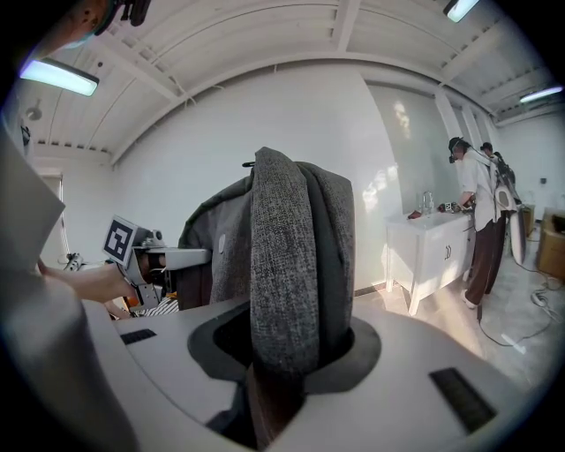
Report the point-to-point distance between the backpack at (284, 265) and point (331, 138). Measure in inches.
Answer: 54.6
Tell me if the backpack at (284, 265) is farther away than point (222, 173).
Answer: No
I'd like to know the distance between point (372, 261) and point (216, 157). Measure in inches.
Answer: 76.0
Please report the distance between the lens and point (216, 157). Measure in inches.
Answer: 47.1
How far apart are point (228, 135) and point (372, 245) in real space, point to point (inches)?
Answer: 72.5
